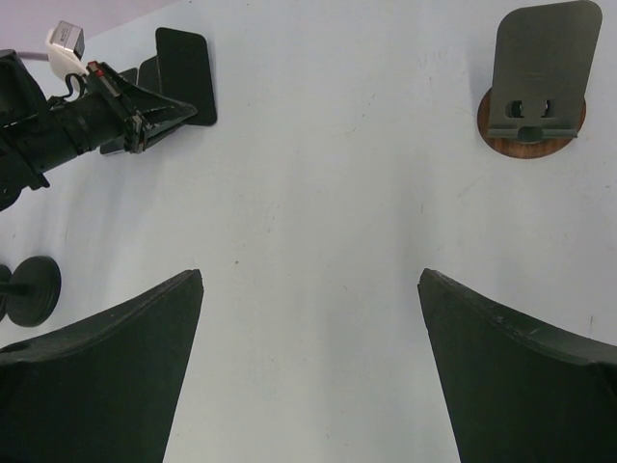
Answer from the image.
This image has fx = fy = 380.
distance from camera to the phone stand at (536, 77)?
About 299 millimetres.
distance from camera to the surface at (521, 145)?
About 360 millimetres.
distance from camera to the surface at (278, 30)?
About 523 millimetres.
distance from camera to the surface at (405, 260)?
About 389 millimetres.
distance from camera to the surface at (6, 246)?
About 662 millimetres.
distance from camera to the surface at (357, 149)?
About 437 millimetres.
Camera distance of the surface at (501, 285)?
About 349 millimetres.
So how far away from us is the surface at (573, 17) in this picture?
About 268 millimetres.
